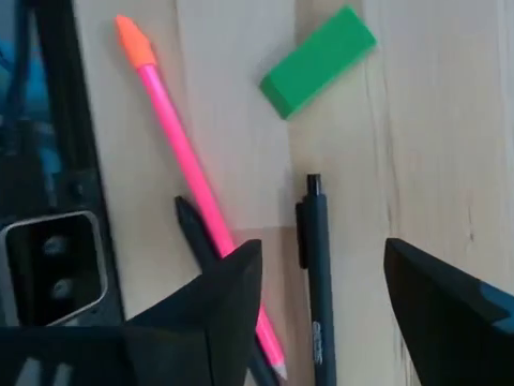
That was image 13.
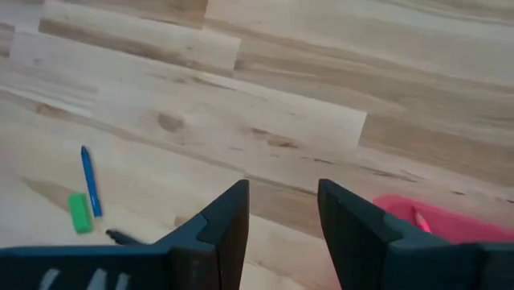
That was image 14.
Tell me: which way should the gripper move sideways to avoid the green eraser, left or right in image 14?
right
